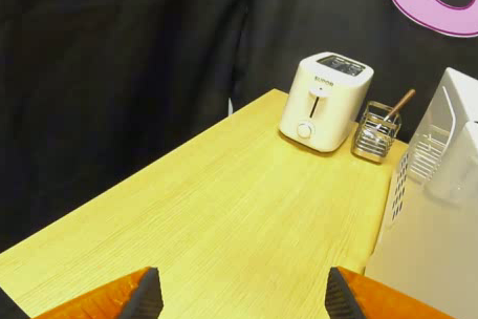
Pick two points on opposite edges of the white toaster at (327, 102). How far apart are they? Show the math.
Real size ≈ 13.1 cm
Endpoints: (290, 89), (356, 113)
Apparent size = sqrt((356 - 290)^2 + (113 - 89)^2) = 70 px
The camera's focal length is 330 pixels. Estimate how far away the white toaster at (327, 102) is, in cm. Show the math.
Distance = focal length * real size / apparent size = 330 * 13.1 / 70 = 61.8 cm
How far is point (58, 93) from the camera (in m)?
0.465
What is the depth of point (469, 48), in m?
0.620
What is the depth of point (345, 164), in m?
0.607
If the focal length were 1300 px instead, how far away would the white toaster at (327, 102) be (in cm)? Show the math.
Distance = focal length * real size / apparent size = 1300 * 13.1 / 70 = 243.3 cm
